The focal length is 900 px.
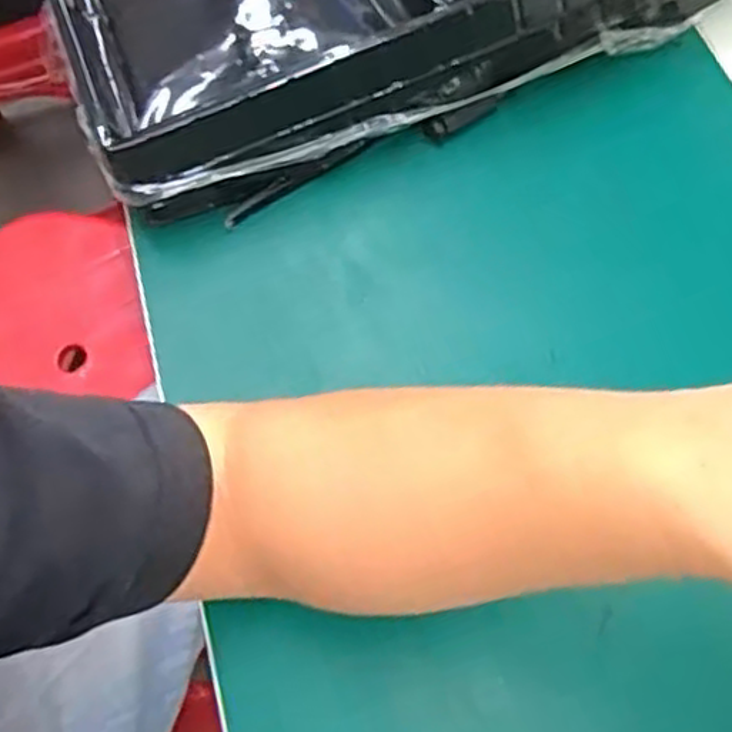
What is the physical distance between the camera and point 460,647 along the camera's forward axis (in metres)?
0.431

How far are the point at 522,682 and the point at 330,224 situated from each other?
239 mm

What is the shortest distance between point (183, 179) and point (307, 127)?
6.8 cm

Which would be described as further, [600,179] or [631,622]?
[600,179]

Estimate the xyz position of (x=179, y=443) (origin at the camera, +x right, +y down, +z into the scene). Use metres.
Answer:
(-0.065, 0.024, 0.325)

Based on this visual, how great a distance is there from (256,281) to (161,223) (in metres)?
0.058

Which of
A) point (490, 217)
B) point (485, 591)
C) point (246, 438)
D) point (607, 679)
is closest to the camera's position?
point (485, 591)

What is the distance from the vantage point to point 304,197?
0.483 meters

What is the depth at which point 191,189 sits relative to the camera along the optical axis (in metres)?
0.457

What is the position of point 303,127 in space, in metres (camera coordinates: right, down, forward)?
(-0.032, -0.125, 0.454)

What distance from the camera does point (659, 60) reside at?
0.498m

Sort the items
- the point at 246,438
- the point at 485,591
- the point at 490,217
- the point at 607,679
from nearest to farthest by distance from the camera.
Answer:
1. the point at 485,591
2. the point at 246,438
3. the point at 607,679
4. the point at 490,217

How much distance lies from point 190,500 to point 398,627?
15.8 cm

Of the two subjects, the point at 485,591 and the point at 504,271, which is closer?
the point at 485,591

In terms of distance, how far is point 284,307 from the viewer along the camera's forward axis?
48.2cm

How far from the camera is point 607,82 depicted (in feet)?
1.629

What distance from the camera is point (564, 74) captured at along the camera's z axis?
49.5cm

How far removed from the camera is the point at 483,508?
0.264 m

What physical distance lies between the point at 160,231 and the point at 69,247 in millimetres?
393

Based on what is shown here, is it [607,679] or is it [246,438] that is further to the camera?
[607,679]

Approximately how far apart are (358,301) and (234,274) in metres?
0.067

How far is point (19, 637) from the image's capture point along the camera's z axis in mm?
310

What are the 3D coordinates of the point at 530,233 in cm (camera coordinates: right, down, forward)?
(9.2, -7.6, 49.7)
